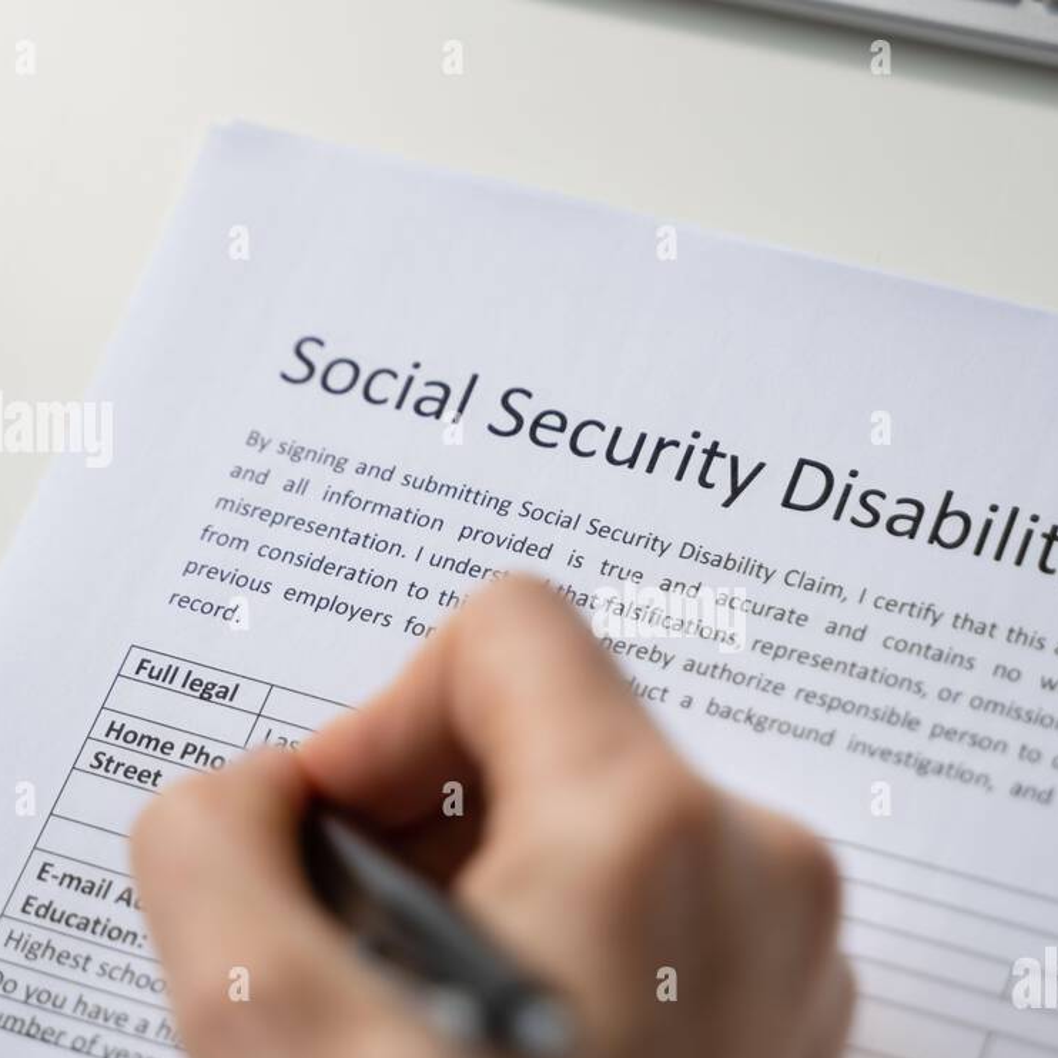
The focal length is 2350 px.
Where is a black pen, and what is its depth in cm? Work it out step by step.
Position in the image: (432, 943)
Endpoints: (302, 830), (563, 1054)
Apparent size = sqrt((563 - 302)^2 + (1054 - 830)^2) = 344 px
True size ≈ 4.0 cm
Depth = focal length * true size / apparent size = 2350 * 4.0 / 344 = 27.3 cm
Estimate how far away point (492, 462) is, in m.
0.397
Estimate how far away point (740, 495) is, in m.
0.388
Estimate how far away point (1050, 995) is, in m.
0.349
